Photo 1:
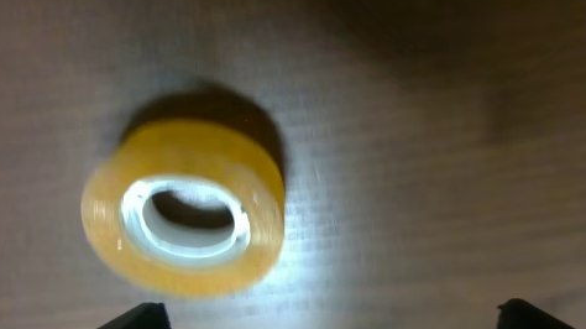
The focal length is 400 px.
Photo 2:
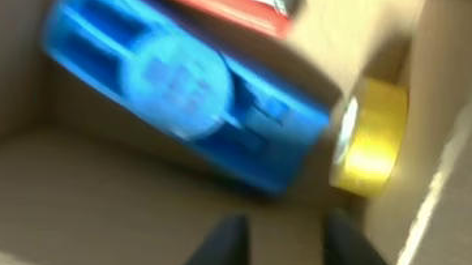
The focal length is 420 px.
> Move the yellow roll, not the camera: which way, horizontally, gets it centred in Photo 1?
right
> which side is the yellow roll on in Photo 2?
right
